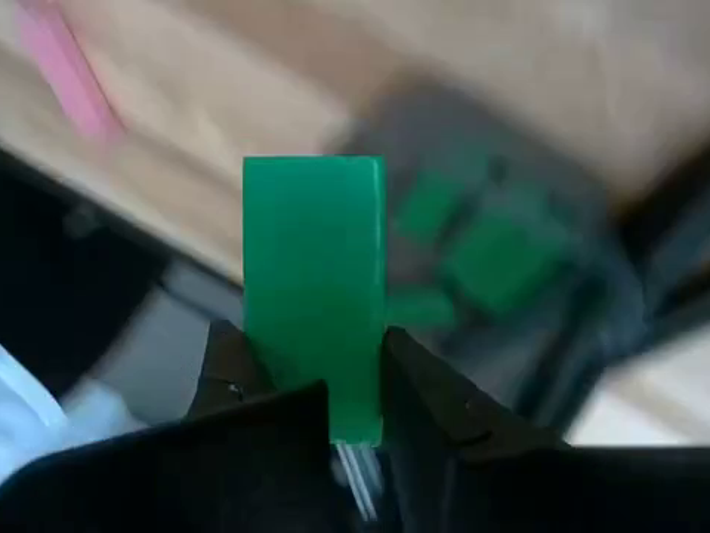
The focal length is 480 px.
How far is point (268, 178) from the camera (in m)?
0.10
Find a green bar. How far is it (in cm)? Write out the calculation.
Position in the image: (314, 197)
Opposite edges: (244, 300), (383, 300)
Apparent span = 383 − 244 = 139 px
Actual span ≈ 2.8 cm
Depth = focal length × actual span ÷ apparent span = 480 × 2.8 ÷ 139 = 9.7 cm
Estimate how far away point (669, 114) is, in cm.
20.4
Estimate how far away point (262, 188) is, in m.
0.10
